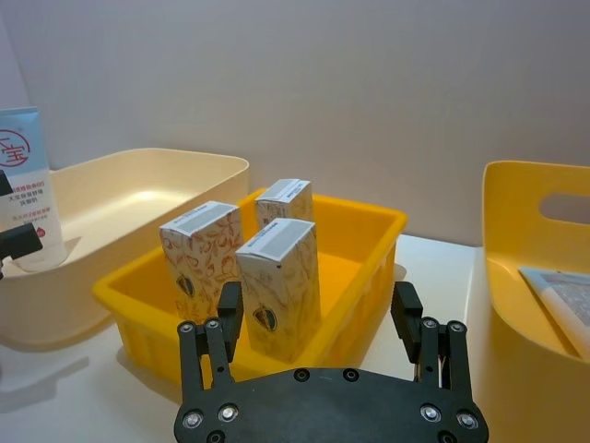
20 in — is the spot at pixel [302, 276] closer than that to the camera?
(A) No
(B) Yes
(B)
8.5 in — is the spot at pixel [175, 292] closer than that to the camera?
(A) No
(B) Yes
(A)
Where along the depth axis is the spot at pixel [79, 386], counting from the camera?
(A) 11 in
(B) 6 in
(A)
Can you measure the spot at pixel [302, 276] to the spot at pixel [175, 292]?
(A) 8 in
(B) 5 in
(B)
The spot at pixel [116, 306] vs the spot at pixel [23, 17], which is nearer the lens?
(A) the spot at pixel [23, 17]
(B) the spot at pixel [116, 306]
(B)
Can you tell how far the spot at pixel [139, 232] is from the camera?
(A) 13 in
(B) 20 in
(A)
